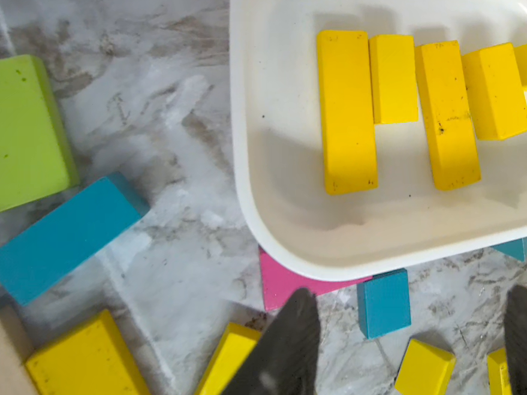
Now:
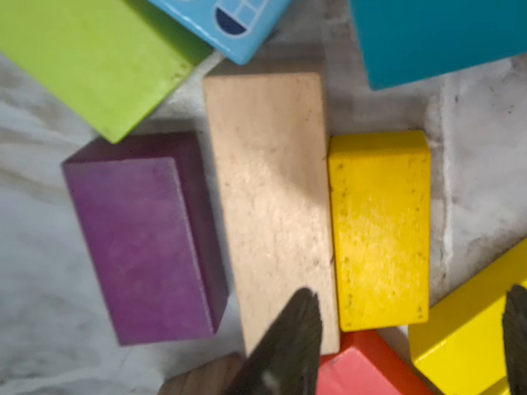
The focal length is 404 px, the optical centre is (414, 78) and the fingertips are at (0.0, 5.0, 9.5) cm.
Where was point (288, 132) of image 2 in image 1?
out of view
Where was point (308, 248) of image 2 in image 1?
out of view
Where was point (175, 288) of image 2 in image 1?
out of view
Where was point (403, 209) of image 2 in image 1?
[96, 365]
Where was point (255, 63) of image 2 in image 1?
out of view
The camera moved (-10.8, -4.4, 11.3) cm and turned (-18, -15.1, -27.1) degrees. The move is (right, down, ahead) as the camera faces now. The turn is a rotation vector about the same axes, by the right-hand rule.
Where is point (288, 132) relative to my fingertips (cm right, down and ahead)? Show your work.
In image 1: out of view, so can't triangulate
Estimated depth ≈ 10.5 cm
Right of the camera = (x - centre x) × depth / focal length = (288 - 414) × 10.5 / 404 = -3.3 cm
Down from the camera = (y - centre y) × depth / focal length = (132 - 78) × 10.5 / 404 = 1.4 cm
From the fingertips = (right, down, depth) - fingertips = (-3.3, 1.4, 10.5) - (0.0, 5.0, 9.5) = (-3.3, -3.6, 1.0) cm
Would closing now pinch that exact spot? no
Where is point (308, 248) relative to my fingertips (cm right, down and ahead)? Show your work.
In image 1: out of view, so can't triangulate
Estimated depth ≈ 11.7 cm
Right of the camera ≈ -3.1 cm
Down from the camera ≈ 4.6 cm
From the fingertips = (right, down, depth) - fingertips = (-3.1, 4.6, 11.7) - (0.0, 5.0, 9.5) = (-3.1, -0.4, 2.2) cm
Would closing now pinch that exact spot? no
